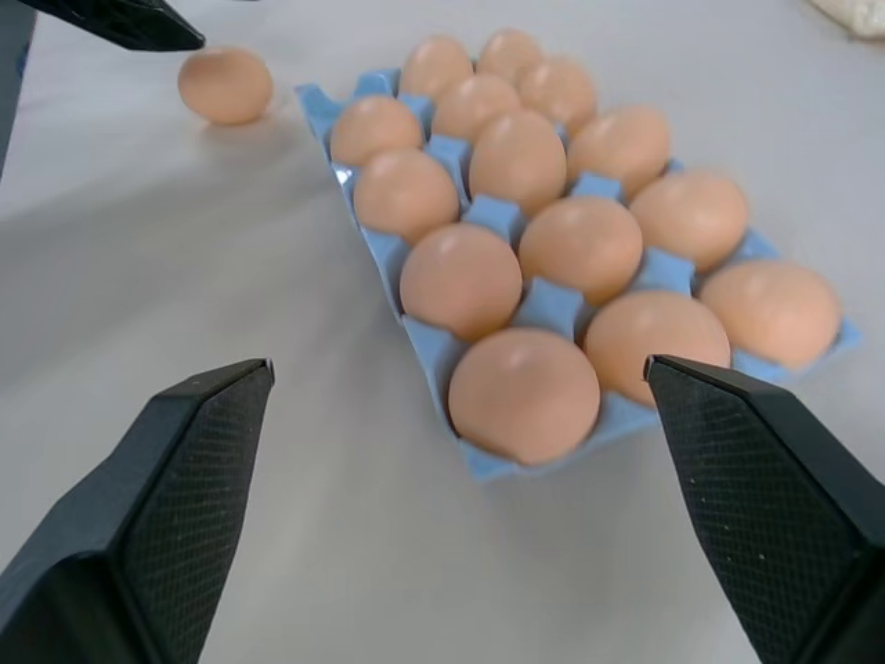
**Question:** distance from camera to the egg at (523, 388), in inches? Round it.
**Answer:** ~6in

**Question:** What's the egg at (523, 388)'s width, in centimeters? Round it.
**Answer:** ~4cm

